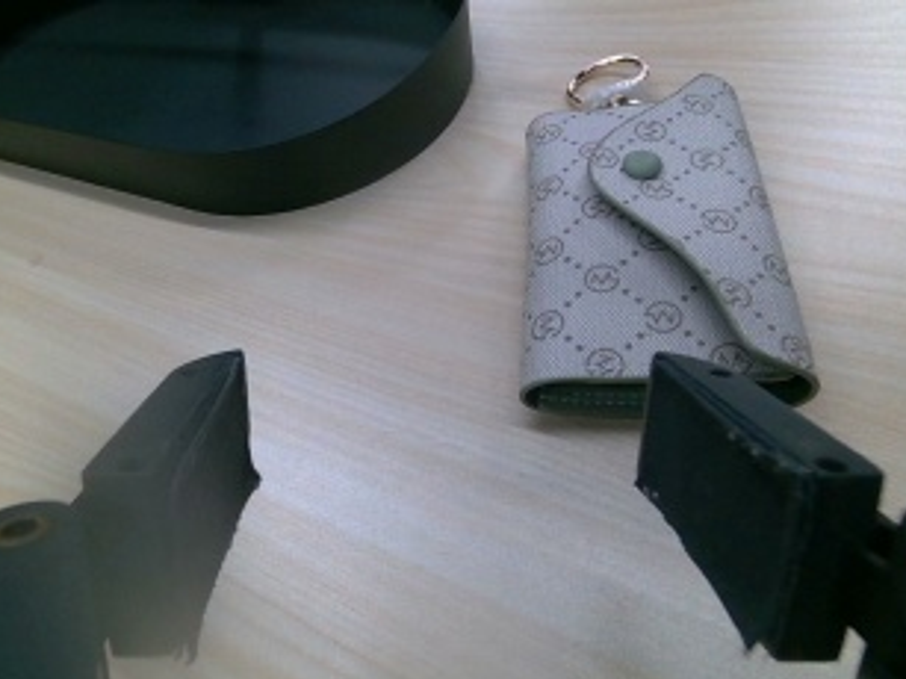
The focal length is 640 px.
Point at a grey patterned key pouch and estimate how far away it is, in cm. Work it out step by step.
Location: (656, 258)
Endpoints: (529, 259), (778, 236)
Apparent size = √((778 − 529)² + (259 − 236)²) = 250 px
Actual size ≈ 6.0 cm
Depth = focal length × actual size / apparent size = 640 × 6.0 / 250 = 15.4 cm
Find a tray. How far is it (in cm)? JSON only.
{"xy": [225, 107], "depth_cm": 27.8}
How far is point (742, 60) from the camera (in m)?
0.229
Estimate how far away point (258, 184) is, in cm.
22.3
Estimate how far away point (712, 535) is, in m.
0.081
